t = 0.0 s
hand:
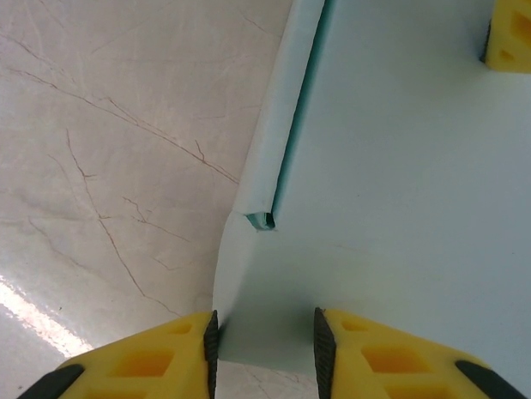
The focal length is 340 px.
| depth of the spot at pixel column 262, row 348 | 4.0 inches |
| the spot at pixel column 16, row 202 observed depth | 4.2 inches |
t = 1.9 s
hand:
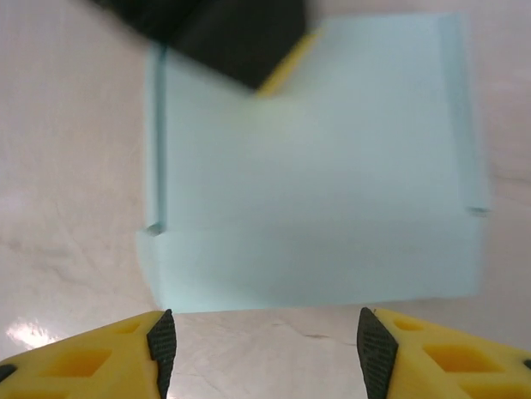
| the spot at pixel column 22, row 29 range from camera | 8.2 inches |
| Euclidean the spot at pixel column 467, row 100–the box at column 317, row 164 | 4.0 inches |
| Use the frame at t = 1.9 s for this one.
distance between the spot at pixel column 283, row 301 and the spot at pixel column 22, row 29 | 9.1 inches |
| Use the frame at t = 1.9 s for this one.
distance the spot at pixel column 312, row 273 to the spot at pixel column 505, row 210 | 4.7 inches |
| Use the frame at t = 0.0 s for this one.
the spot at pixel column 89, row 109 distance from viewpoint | 4.4 inches |
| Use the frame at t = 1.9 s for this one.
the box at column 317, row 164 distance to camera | 7.8 inches |
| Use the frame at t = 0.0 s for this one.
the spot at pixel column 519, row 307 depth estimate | 4.7 inches |
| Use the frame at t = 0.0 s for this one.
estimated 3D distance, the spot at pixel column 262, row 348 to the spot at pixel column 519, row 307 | 3.7 inches |
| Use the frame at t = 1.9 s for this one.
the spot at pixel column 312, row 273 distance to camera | 7.5 inches |
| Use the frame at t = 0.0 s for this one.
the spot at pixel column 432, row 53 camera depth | 4.4 inches |
